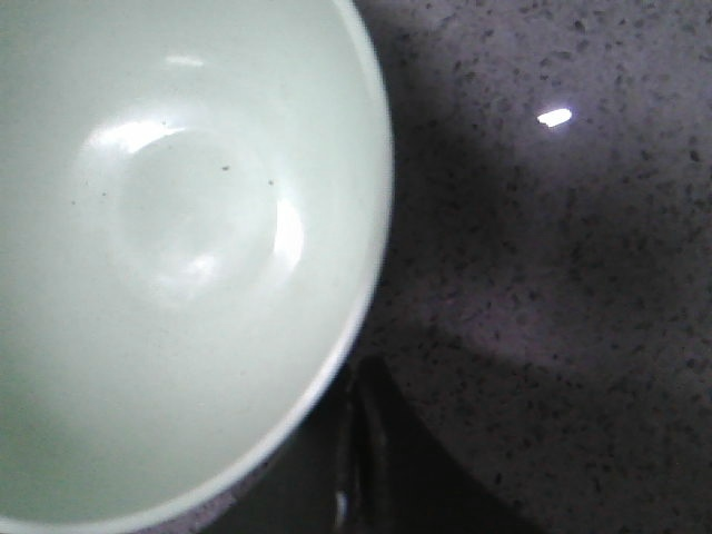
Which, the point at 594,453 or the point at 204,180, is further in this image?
the point at 204,180

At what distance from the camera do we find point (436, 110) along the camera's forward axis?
15.0 centimetres

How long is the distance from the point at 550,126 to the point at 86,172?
0.422 feet

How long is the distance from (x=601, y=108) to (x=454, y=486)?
0.111 meters

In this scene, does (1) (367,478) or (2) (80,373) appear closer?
(1) (367,478)

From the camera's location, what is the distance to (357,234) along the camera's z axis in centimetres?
11.7

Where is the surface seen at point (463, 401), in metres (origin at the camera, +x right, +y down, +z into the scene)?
(0.028, 0.038, 0.141)

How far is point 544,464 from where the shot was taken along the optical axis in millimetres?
136

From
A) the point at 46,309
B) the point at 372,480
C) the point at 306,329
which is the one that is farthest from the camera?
the point at 46,309

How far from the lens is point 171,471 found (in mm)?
110

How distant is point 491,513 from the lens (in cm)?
6.3

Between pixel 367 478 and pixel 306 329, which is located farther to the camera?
pixel 306 329

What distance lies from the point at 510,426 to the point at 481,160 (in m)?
0.069

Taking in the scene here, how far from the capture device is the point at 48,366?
5.61 inches

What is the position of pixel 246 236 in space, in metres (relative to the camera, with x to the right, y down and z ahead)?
(-0.030, -0.005, 0.153)

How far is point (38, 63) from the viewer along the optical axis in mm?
141

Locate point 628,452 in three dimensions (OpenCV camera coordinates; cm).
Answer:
(6.6, 4.7, 13.3)

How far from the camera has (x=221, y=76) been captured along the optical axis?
0.148 metres

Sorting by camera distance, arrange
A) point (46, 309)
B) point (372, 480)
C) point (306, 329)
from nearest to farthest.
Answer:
point (372, 480) < point (306, 329) < point (46, 309)

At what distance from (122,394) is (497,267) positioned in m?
0.101

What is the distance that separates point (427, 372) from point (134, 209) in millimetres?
95

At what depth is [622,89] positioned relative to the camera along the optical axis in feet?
0.462
